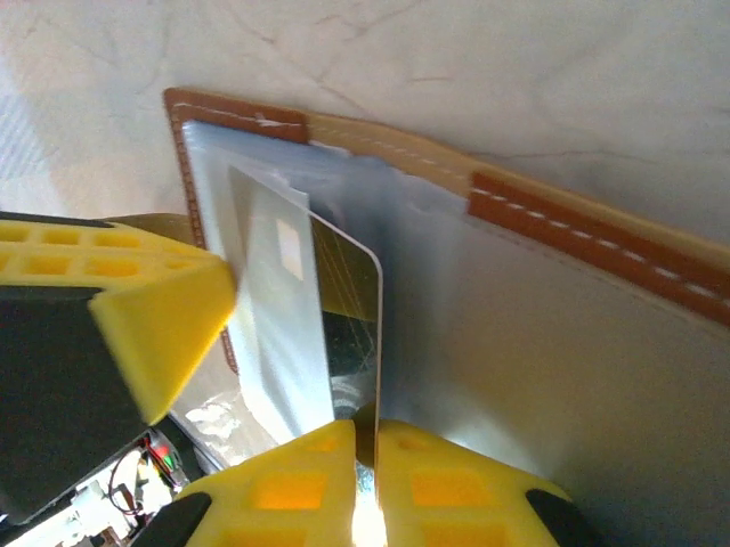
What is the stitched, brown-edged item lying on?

A pale marbled surface

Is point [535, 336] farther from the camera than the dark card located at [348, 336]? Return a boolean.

false

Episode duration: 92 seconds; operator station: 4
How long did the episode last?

92 seconds

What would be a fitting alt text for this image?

Yellow robotic gripper fingers handling a shiny card at a clear-sleeved wallet on a marbled surface.

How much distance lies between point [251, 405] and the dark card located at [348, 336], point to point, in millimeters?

about 87 mm

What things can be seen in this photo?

Yellow and black gripper fingers, a brown-trimmed wallet with clear plastic sleeves, a shiny card, a marbled surface and some wires.

